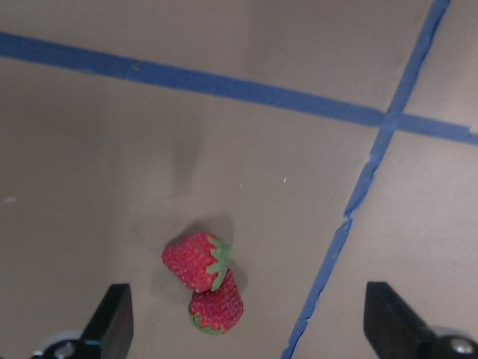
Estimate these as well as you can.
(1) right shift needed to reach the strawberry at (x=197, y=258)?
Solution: no
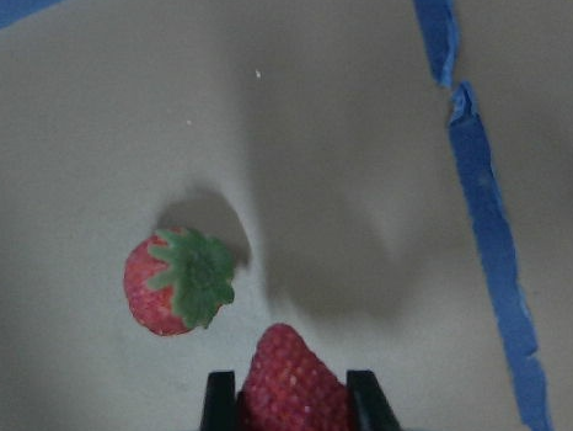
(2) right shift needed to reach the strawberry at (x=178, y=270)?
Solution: no
